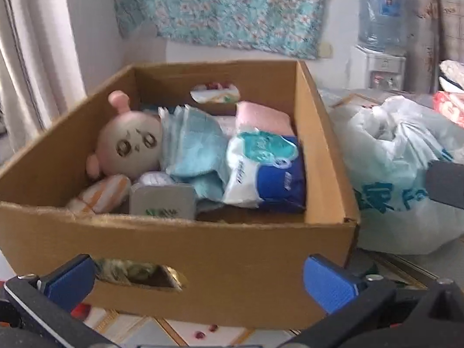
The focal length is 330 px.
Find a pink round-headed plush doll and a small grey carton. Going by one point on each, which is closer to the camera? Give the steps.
Pink round-headed plush doll: pixel (129, 146), depth ≈ 34.0 cm
Small grey carton: pixel (162, 200), depth ≈ 26.5 cm
Comparison: 26.5 < 34.0
Closer: small grey carton
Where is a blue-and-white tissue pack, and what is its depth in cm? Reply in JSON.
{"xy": [266, 167], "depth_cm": 32.2}
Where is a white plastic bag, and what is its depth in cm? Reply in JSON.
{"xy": [405, 172], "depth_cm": 19.8}
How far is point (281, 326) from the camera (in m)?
0.212
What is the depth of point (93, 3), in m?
1.581
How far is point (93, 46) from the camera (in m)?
1.639
